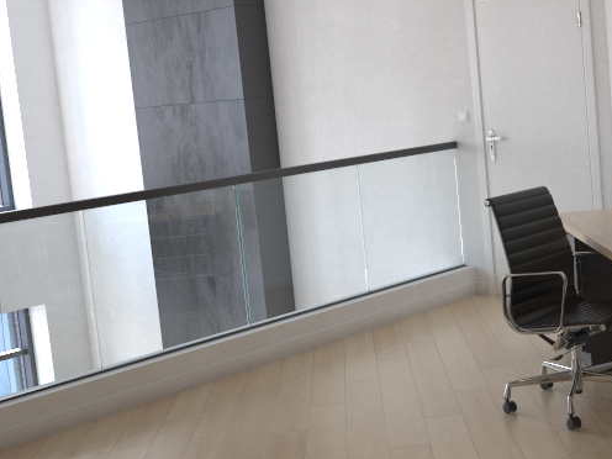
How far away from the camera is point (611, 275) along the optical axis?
212 inches

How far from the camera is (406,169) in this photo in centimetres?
735

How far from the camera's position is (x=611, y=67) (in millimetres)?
6641

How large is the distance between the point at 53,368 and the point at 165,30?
14.7 feet

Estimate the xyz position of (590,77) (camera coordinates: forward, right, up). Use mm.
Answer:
(6791, 1796, 964)

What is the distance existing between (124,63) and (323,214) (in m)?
4.29

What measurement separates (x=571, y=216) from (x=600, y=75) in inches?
53.8

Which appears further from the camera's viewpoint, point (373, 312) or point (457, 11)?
point (457, 11)

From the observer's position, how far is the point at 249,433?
511cm

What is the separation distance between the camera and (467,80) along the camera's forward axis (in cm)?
752

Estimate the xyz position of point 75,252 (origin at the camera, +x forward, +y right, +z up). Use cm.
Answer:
(565, -116, -11)

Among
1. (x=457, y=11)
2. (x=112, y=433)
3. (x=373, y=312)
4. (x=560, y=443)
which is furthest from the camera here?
(x=457, y=11)

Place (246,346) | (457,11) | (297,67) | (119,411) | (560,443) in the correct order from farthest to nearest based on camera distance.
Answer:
(297,67) → (457,11) → (246,346) → (119,411) → (560,443)

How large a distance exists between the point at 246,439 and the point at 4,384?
1249mm

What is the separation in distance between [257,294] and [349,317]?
0.71 meters

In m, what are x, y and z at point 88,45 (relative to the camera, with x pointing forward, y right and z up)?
(10.82, -2.11, 1.79)

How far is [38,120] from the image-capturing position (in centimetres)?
1119

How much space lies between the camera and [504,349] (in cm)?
612

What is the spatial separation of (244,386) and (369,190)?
5.77ft

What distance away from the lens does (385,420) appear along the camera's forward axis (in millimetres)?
5086

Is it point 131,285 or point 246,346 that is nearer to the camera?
point 131,285

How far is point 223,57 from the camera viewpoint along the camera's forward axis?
8868 millimetres

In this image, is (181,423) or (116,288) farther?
(116,288)
